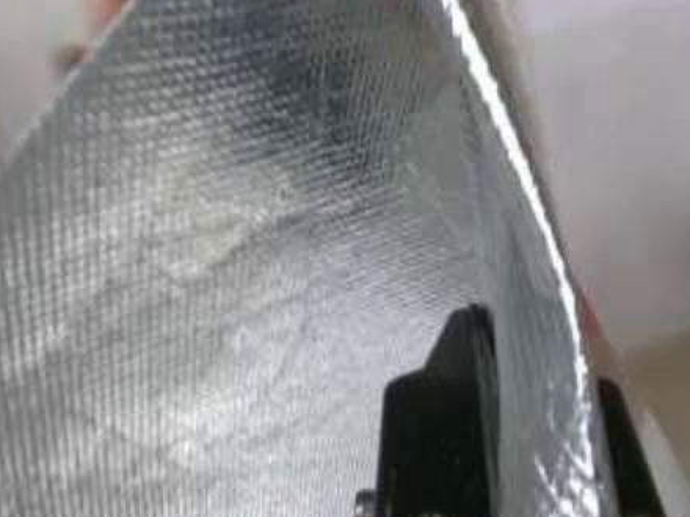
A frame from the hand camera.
In terms of distance from the camera, by what margin does the point at (656, 373) exceed the point at (268, 163)? -> About 113.9 centimeters.
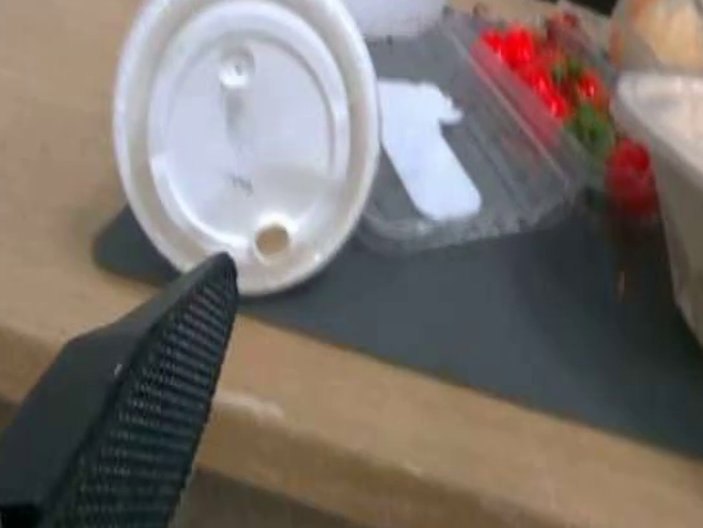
In terms of distance from the camera, by what margin does the point at (159, 77) exceed the point at (40, 455)? -> About 12.1 centimeters.
